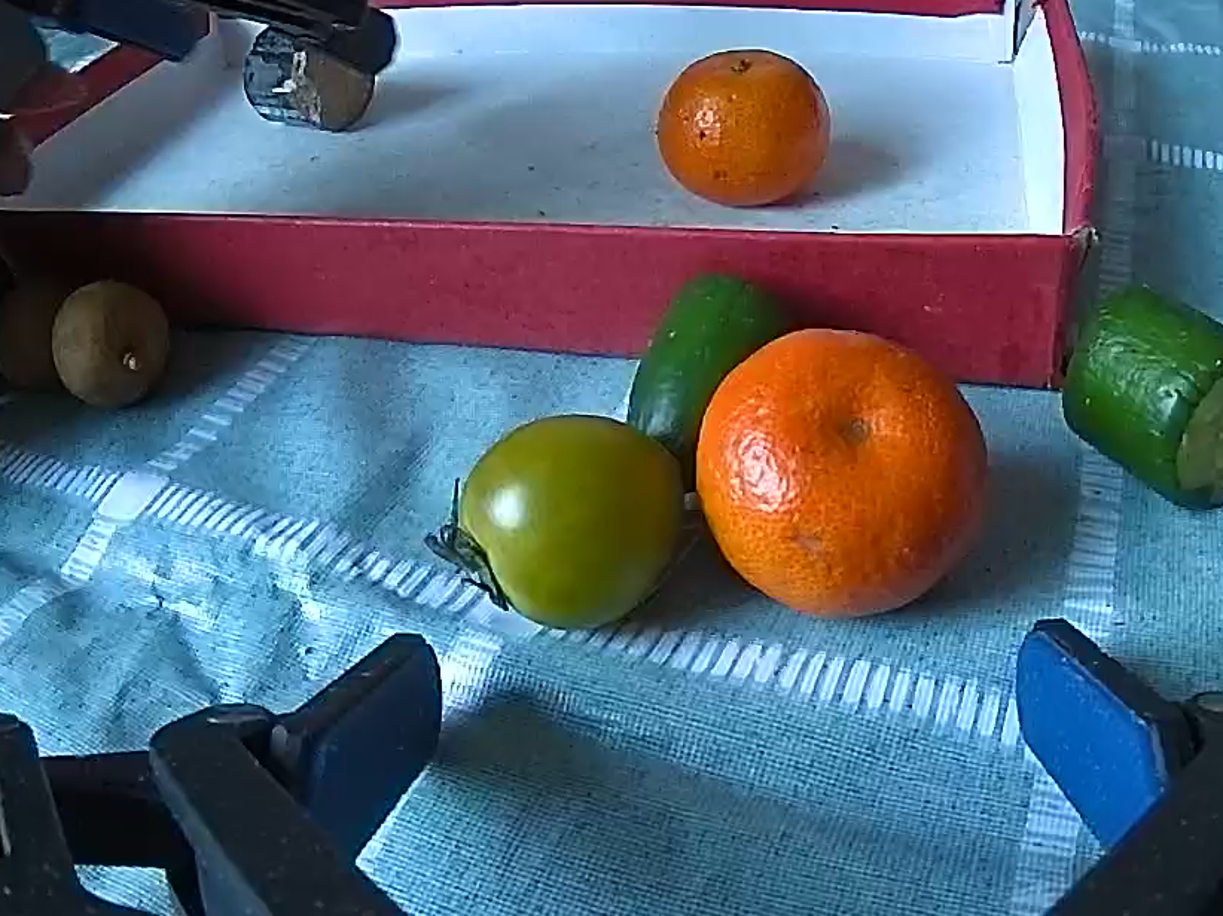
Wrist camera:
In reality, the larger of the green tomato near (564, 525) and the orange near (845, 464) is the orange.
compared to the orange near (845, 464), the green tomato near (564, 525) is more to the left in this shot.
